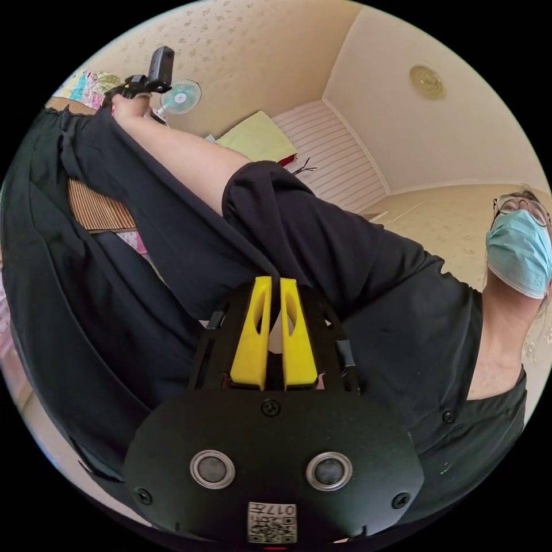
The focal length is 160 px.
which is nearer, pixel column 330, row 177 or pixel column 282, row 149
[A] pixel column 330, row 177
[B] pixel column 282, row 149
B
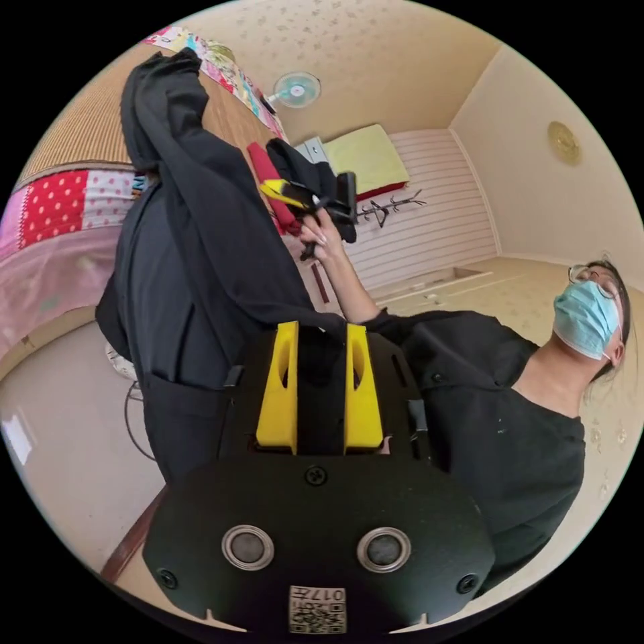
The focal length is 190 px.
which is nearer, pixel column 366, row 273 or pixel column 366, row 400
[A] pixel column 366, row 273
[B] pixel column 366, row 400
B
